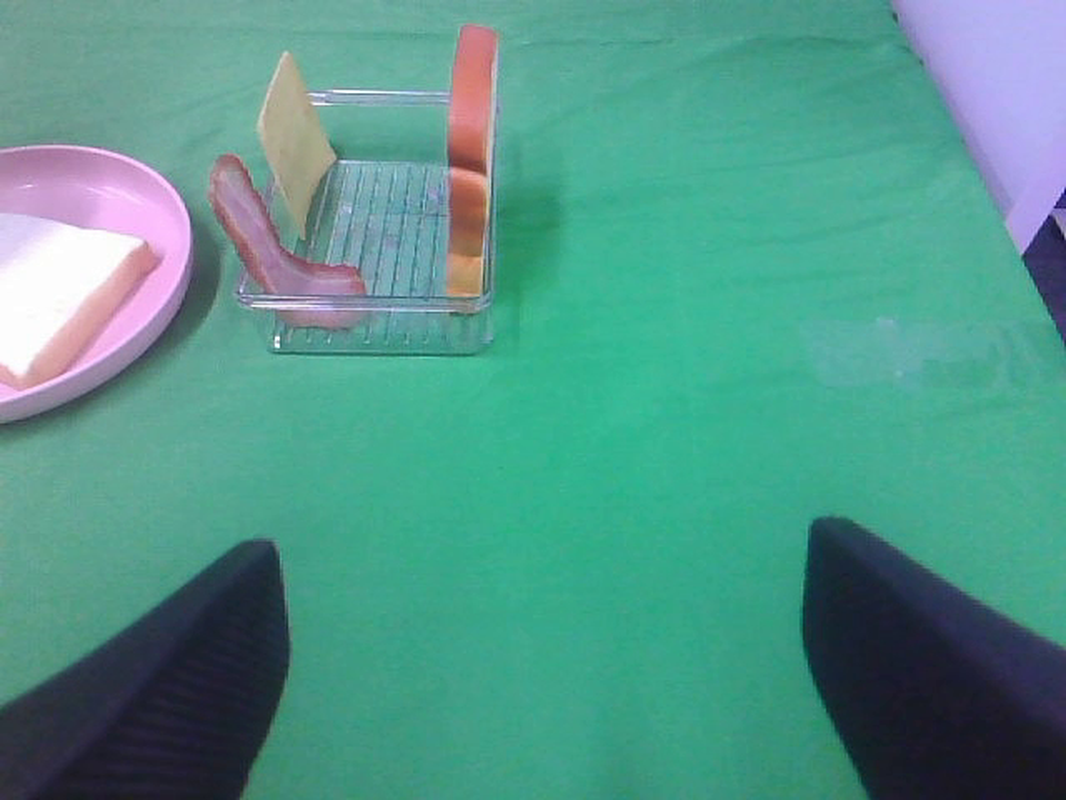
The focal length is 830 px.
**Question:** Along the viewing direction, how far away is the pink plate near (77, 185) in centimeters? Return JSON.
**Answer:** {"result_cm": 52.3}

